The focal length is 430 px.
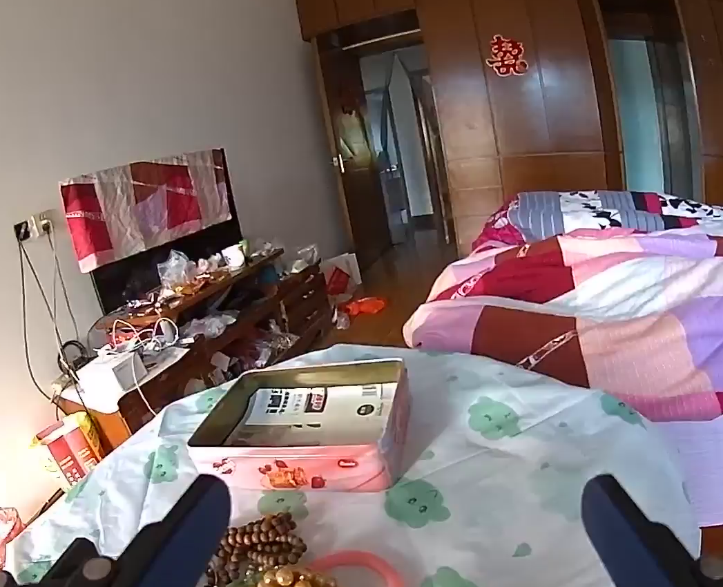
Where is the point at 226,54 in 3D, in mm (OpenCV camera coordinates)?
(-845, -1491, 2221)

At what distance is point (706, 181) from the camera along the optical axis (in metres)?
2.10

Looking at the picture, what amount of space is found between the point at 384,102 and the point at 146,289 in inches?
127.59

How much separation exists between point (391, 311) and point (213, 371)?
122.4 cm

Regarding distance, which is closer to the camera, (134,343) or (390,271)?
(134,343)

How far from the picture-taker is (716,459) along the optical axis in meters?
0.47

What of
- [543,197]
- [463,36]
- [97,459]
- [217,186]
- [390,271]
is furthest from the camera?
[390,271]

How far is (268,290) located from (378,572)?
176.0cm

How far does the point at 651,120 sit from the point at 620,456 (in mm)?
3768

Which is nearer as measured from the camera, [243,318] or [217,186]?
[243,318]

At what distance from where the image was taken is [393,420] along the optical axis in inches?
13.72

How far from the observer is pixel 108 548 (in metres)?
0.28

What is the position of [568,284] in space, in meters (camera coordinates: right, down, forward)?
(0.403, -0.028, 0.762)

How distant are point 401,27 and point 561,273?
3.16m

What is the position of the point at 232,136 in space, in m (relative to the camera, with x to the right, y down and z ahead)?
(-0.756, -0.929, 2.276)

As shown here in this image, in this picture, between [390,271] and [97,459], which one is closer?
[97,459]

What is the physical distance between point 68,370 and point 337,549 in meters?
1.40

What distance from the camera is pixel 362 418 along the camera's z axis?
42.6cm

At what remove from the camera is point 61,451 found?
3.491 feet

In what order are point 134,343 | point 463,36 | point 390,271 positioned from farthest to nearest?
point 390,271 > point 463,36 > point 134,343

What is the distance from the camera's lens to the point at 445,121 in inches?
115.03

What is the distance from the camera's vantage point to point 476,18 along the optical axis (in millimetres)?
2529

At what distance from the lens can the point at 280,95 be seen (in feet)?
8.90
